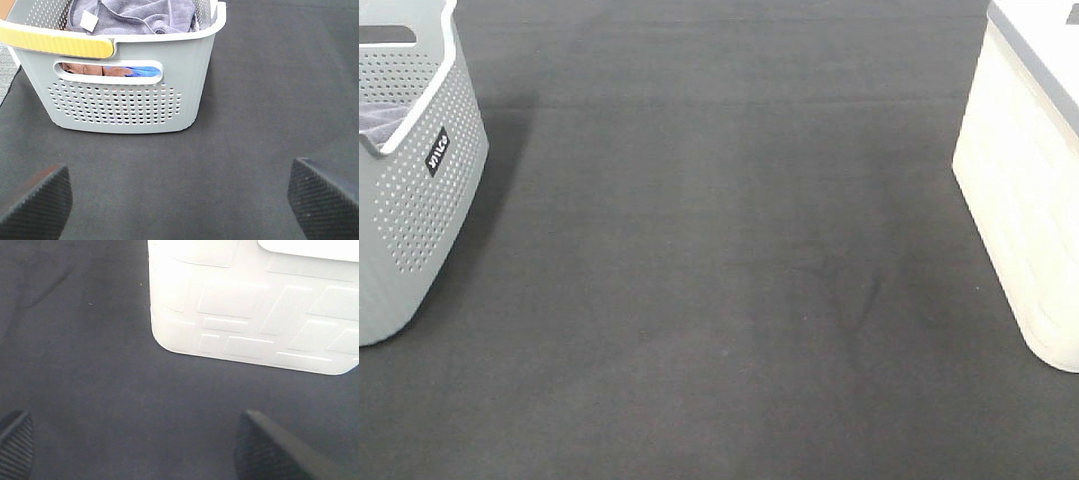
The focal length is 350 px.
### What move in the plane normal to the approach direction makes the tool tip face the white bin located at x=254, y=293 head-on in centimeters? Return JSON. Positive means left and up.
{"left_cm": -9.4, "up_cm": 1.3}

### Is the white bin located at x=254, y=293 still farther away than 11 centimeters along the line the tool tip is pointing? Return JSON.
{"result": true}

